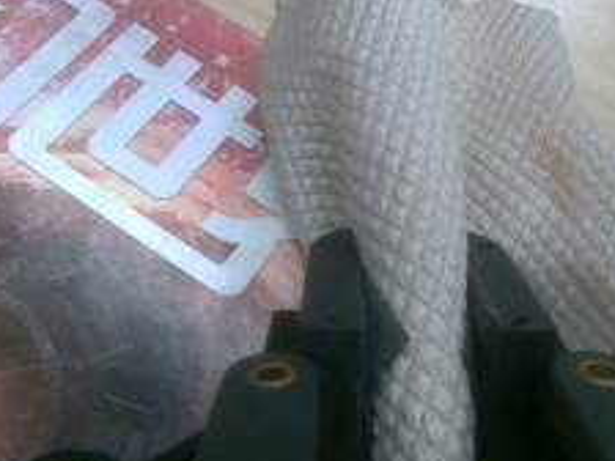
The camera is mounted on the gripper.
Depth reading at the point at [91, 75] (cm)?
Roughly 13.2 cm.
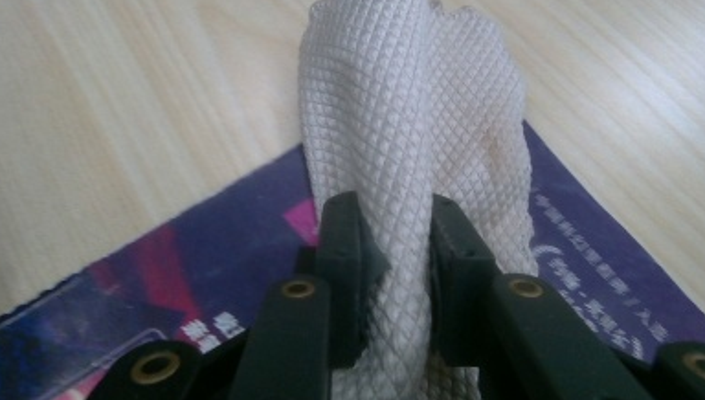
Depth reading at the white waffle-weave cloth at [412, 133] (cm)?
Roughly 8.5 cm.
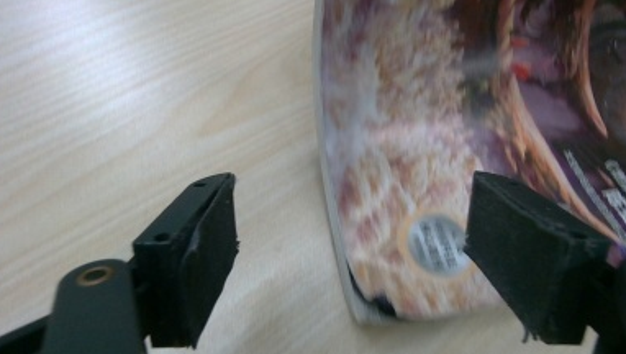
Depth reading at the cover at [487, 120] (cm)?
Roughly 16.0 cm.
